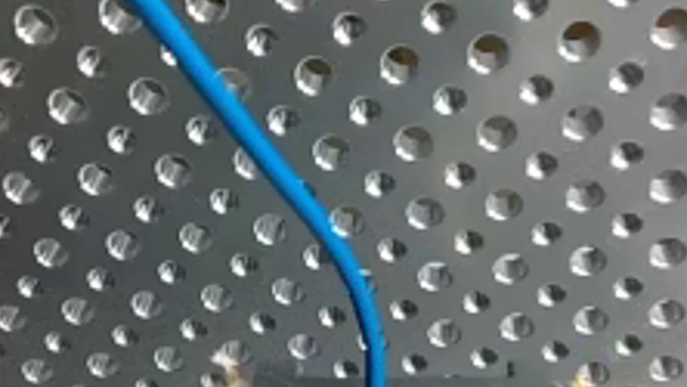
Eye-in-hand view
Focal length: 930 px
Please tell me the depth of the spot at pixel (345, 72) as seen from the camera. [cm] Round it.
~22 cm

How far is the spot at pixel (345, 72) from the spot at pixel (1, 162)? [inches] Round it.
~4 in

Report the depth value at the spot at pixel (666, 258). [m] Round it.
~0.24 m

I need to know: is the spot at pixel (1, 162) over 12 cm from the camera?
yes

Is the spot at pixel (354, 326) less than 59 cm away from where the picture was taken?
yes

